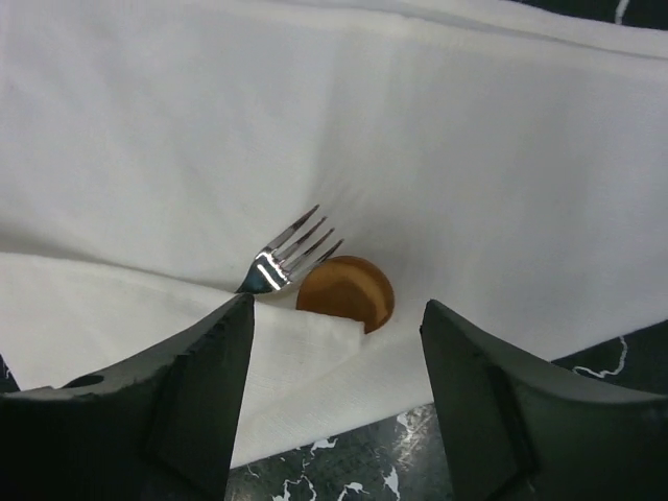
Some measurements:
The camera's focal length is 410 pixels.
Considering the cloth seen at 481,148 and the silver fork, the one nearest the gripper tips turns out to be the silver fork.
